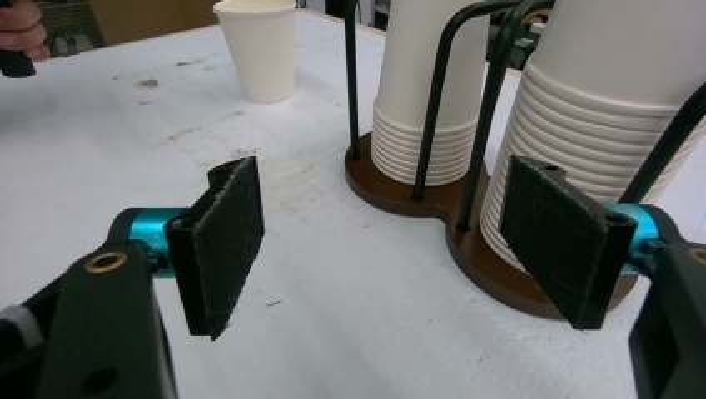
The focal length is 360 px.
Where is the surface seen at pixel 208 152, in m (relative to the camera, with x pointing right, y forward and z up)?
(-0.122, 0.307, 0.040)

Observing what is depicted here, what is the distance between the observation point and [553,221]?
8.6cm

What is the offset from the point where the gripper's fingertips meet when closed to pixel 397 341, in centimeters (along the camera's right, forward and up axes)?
(1.3, 6.4, -6.3)

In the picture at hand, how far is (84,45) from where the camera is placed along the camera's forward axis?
1.747 m

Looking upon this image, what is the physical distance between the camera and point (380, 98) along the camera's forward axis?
240 mm

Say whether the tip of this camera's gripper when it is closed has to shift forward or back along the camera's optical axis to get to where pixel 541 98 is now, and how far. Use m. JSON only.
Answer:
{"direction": "forward", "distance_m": 0.042}

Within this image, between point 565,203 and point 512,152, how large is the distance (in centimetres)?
10.4

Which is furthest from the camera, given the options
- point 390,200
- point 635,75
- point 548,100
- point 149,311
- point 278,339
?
point 390,200

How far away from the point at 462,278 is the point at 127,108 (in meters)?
0.366

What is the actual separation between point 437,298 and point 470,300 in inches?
0.70

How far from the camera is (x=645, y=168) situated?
139mm

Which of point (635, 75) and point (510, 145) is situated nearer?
point (635, 75)

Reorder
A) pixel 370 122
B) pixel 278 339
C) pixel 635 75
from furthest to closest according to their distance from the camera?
1. pixel 370 122
2. pixel 278 339
3. pixel 635 75

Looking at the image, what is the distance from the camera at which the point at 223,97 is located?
39.3cm

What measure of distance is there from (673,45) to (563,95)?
0.112 ft

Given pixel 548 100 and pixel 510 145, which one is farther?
pixel 510 145

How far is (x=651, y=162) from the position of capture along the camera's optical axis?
13.7 centimetres

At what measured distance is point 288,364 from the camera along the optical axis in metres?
0.169

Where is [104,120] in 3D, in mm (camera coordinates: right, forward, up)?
(-245, 354, 77)

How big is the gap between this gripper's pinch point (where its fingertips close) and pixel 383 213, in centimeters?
13.6

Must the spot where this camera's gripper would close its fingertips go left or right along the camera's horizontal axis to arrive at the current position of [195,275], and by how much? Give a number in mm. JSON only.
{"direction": "left", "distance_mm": 41}

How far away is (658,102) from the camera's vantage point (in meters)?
0.131

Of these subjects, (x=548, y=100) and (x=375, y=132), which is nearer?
(x=548, y=100)

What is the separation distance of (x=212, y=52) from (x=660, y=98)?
0.517 meters

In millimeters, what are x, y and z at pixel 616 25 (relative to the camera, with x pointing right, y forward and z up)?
(92, 125, 60)

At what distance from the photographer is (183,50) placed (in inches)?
20.14

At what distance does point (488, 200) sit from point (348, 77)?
118 mm
